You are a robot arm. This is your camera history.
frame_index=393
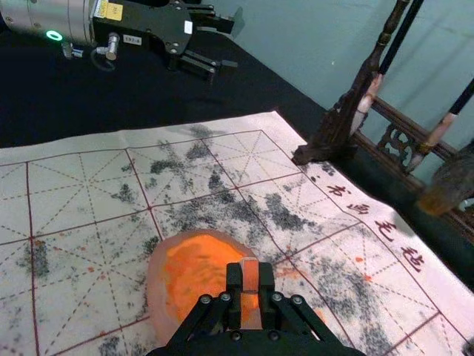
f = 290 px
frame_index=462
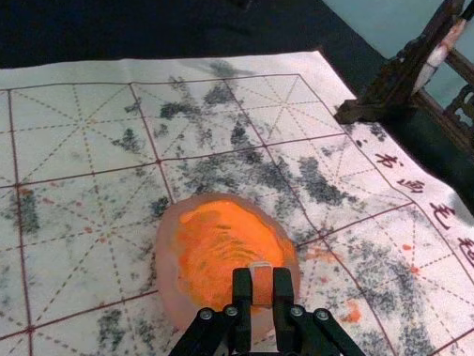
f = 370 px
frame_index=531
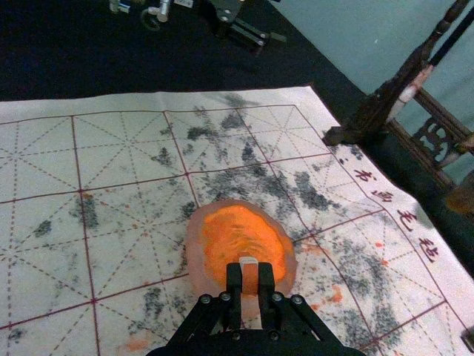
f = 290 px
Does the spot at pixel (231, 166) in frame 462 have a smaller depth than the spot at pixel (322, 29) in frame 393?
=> yep
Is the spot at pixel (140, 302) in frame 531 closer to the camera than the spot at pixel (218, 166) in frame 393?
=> yep
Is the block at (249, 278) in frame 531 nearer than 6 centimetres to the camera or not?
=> nope
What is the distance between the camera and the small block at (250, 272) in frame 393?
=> approx. 16.0 centimetres
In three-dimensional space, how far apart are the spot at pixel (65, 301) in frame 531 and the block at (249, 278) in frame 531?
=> approx. 14.2 centimetres
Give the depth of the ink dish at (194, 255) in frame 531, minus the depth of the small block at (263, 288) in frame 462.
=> 7.7 centimetres
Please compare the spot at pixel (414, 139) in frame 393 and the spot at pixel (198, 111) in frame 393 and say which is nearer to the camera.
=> the spot at pixel (414, 139) in frame 393
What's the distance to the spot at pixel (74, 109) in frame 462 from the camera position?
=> approx. 31.0 centimetres
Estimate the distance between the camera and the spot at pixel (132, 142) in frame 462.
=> approx. 30.3 centimetres
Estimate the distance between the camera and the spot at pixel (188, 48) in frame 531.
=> approx. 46.3 centimetres
